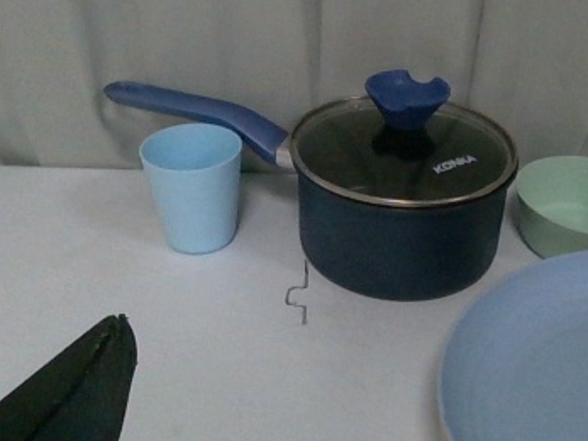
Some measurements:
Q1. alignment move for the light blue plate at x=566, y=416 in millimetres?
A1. 127 mm right; 248 mm down

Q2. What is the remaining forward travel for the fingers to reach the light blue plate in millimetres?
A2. 195 mm

